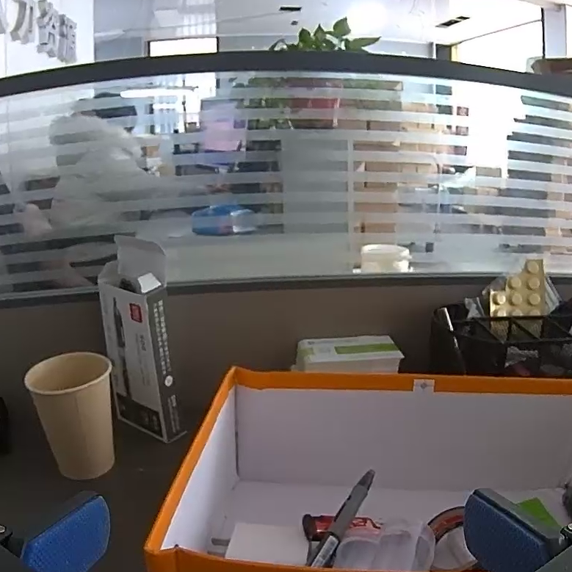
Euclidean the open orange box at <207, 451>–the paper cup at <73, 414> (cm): 14.1
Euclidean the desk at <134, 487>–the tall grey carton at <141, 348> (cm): 11.9
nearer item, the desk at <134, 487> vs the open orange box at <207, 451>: open orange box
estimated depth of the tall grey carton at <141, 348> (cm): 46.2
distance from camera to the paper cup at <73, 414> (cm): 41.1
